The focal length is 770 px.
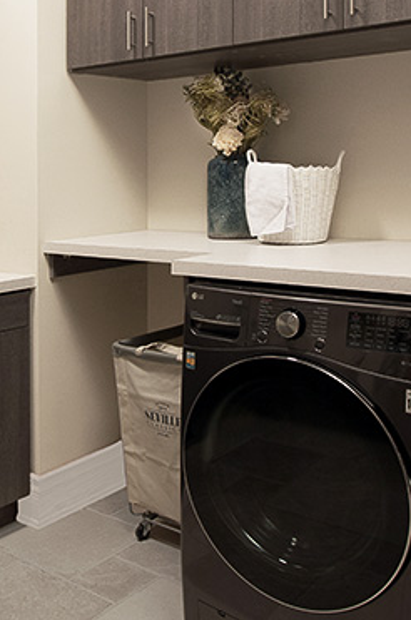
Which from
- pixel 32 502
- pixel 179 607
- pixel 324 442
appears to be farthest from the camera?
pixel 32 502

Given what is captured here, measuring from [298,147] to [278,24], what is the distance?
0.59 meters

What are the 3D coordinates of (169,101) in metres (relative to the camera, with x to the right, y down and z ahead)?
(-0.14, -0.81, 2.91)

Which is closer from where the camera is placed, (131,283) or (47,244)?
(47,244)

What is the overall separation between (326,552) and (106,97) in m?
1.76

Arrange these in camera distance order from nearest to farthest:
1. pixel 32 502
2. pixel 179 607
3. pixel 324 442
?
pixel 324 442, pixel 179 607, pixel 32 502

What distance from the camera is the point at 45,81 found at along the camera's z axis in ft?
8.20

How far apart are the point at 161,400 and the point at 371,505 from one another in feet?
2.94

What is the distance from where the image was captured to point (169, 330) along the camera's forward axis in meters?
2.68

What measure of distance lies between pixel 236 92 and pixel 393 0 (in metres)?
0.70

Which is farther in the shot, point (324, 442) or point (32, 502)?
point (32, 502)

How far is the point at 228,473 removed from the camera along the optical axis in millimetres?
1912

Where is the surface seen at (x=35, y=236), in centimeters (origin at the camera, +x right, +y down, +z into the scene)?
(-57, -25, 255)

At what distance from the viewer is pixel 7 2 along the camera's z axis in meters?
2.51

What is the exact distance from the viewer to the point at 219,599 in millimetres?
1972

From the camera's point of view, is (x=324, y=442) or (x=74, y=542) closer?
(x=324, y=442)

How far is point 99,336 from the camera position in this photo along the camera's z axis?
290cm

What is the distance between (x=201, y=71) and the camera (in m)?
2.69

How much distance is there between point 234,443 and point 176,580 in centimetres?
68

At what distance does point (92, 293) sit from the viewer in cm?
284

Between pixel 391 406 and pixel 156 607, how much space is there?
3.27ft

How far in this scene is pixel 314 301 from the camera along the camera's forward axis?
1709 millimetres

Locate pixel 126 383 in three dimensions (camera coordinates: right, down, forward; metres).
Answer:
(-0.26, 0.23, 2.53)
